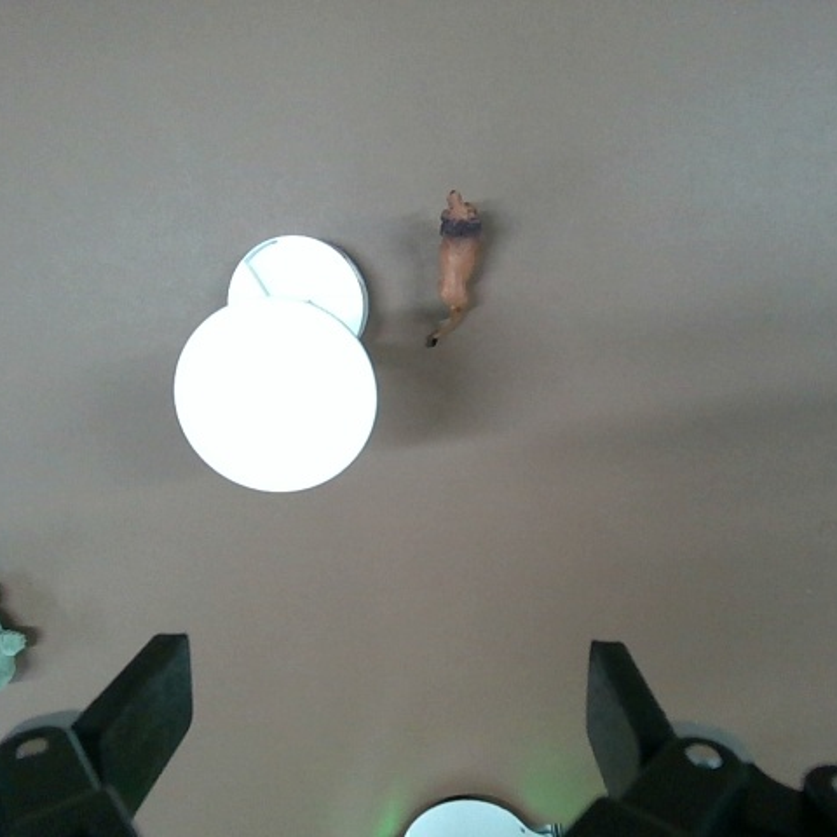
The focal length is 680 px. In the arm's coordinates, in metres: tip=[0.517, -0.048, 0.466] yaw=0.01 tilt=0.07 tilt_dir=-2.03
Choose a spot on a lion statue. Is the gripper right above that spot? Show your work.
Lion statue: pixel (461, 271)
Going straight down, the gripper lands at: (438, 415)
Offset right in the image ≈ 0.023 m
Offset up in the image ≈ 0.127 m
Image right, in the arm's axes = (cos(yaw), sin(yaw)) = (cos(0.01), sin(0.01)) = (1.000, 0.010)
Image up, in the arm's axes = (-sin(yaw), cos(yaw)) = (-0.010, 1.000)
Move = offset right · image right + offset up · image up = 0.023 · (1.000, 0.010) + 0.127 · (-0.010, 1.000) = (0.022, 0.127) m
Goal = tip + move = (0.517, -0.048) + (0.022, 0.127) = (0.539, 0.079) m
Length of the move = √(0.022² + 0.127²) = 0.129 m
Lined up (within 0.02 m)? 0.129 ≥ 0.02, so no
